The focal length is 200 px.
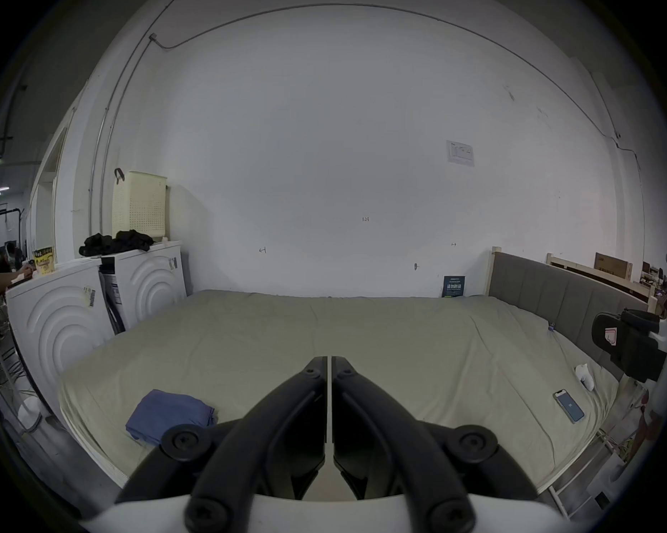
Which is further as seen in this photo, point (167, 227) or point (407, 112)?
point (167, 227)

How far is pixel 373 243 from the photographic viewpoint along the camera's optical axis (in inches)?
48.03

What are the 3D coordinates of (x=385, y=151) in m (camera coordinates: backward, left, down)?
(-1.107, -0.326, -0.712)

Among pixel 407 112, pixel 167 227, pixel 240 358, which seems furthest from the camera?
pixel 167 227

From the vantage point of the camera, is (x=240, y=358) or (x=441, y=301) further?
(x=441, y=301)

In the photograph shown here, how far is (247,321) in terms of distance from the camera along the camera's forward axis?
0.82 meters

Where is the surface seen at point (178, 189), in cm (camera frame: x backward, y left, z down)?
(-117.9, 116.9, -58.8)

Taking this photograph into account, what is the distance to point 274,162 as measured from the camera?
3.740 feet

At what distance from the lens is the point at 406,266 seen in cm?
124.2

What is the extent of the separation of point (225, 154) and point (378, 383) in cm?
152.9

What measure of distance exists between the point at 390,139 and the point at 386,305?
1.01 metres

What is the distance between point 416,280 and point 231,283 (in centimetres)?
125.0

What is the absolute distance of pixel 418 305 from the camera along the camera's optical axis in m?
1.04

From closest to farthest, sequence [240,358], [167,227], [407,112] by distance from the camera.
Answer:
[240,358] → [407,112] → [167,227]

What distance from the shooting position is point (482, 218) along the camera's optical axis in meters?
1.15

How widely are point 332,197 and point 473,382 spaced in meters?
1.14

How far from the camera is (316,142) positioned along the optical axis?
1110mm

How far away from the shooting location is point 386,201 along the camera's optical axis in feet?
3.83

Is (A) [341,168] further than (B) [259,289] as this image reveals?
No

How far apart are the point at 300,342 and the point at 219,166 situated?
1.25m

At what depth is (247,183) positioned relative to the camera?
1.17 m

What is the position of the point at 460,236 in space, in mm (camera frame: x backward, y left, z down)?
(-1189, -854, -202)

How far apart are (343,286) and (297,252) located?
1.170 ft
